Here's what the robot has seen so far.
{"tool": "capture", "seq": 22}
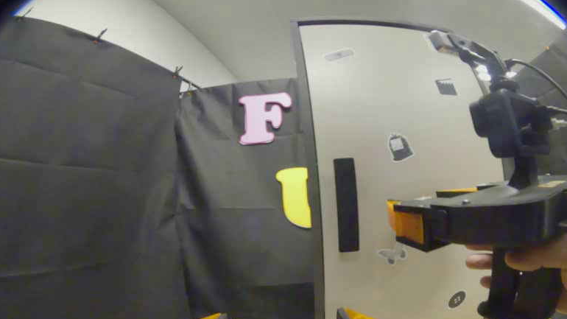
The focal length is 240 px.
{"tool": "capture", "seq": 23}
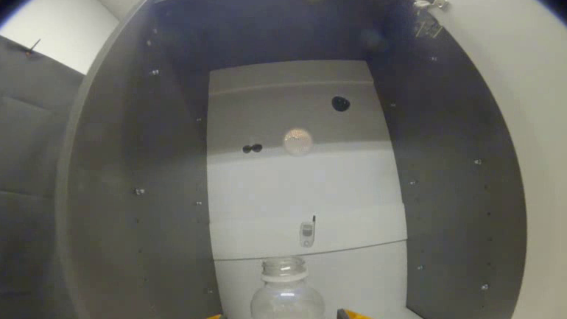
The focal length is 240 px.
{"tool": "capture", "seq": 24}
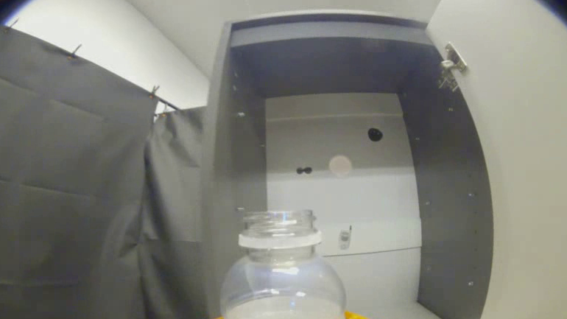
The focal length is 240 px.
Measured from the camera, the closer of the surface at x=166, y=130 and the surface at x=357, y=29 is the surface at x=357, y=29.
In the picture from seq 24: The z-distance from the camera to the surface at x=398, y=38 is 0.245 m.
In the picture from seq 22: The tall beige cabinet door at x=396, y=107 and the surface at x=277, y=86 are 1.207 m apart.
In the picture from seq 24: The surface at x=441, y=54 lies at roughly 0.229 m from the camera.
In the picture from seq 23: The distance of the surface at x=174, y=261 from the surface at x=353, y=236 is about 0.268 m.
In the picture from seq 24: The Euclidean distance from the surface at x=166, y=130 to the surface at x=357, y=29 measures 0.542 m.
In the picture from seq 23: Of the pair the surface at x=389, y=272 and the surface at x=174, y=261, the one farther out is the surface at x=389, y=272.
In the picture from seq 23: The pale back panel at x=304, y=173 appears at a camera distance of 0.384 m.
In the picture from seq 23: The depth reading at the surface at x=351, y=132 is 0.407 m.
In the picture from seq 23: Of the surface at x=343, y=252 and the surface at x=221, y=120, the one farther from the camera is the surface at x=221, y=120.
